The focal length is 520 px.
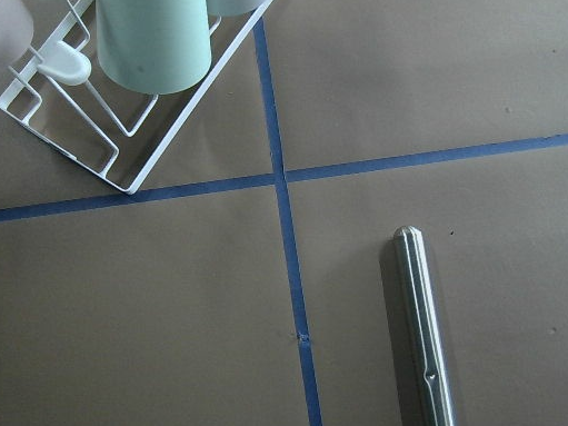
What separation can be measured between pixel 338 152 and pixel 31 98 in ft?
0.851

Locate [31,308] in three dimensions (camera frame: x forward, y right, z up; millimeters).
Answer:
(417, -200, -76)

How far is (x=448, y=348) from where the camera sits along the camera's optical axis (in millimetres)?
413

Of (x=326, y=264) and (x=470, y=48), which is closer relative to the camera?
(x=326, y=264)

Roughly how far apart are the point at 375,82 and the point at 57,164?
10.88 inches

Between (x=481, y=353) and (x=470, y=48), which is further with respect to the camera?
(x=470, y=48)

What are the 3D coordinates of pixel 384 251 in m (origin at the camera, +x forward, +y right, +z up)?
(0.426, 0.083, -0.032)

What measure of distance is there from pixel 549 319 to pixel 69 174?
1.360ft

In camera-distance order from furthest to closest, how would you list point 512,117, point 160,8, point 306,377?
point 512,117 → point 306,377 → point 160,8

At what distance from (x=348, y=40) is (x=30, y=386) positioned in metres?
0.386

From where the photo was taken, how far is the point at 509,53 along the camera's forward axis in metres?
0.456

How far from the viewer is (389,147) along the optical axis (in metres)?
0.441

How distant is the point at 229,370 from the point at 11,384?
0.554 ft

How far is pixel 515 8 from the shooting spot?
0.463 metres

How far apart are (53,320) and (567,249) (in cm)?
42.6

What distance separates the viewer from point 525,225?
0.430m

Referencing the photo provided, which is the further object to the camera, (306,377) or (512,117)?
(512,117)

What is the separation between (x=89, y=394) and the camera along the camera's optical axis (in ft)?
1.333

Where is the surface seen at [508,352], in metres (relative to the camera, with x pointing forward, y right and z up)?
(0.413, 0.184, -0.114)

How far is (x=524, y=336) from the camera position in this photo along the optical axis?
1.360 ft

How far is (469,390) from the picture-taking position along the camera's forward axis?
0.407 m

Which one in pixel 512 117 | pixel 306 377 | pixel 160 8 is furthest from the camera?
pixel 512 117

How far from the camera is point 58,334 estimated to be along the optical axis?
41.4 cm
